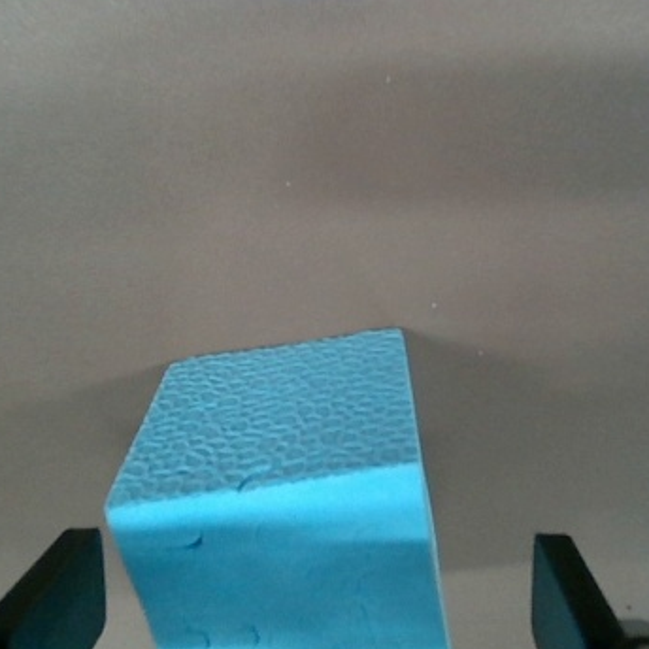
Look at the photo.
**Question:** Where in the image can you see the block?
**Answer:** column 283, row 555

